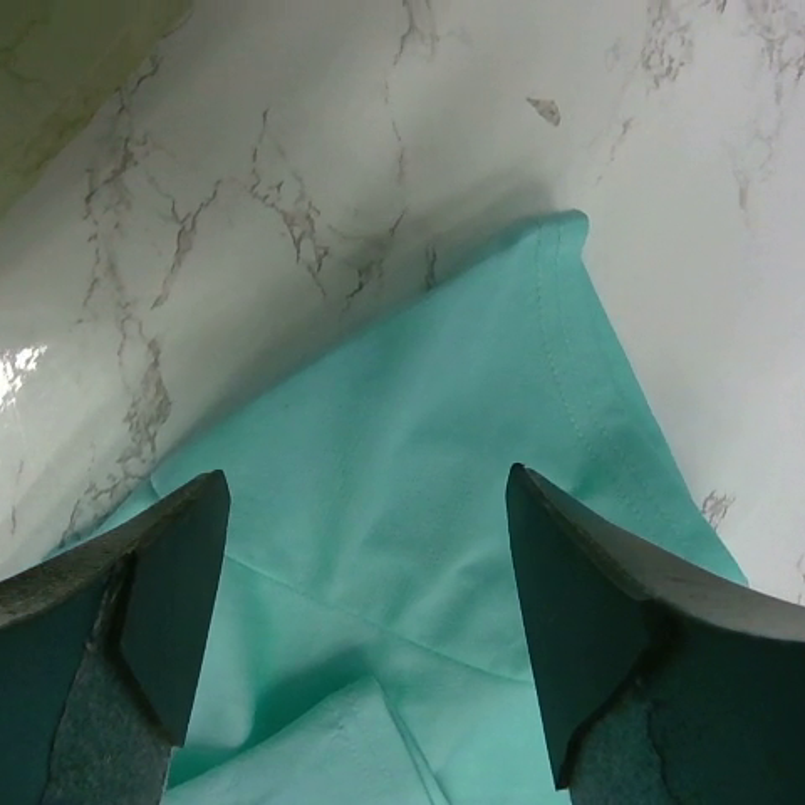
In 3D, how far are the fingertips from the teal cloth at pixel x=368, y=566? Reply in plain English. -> 6.7 centimetres from the fingertips.
